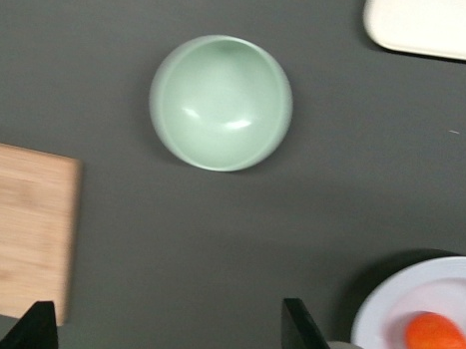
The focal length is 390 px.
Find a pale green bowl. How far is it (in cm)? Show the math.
Location: (222, 92)
Edge pixels: (221, 36), (221, 171)
Apparent span = 171 - 36 = 135 px
True span: about 13.7 cm
Distance from the camera = focal length * true span / apparent span = 390 * 13.7 / 135 = 39.6 cm
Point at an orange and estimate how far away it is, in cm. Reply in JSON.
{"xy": [434, 339], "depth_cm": 45.0}
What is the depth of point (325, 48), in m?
0.417
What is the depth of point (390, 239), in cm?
46.8
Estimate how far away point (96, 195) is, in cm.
48.4
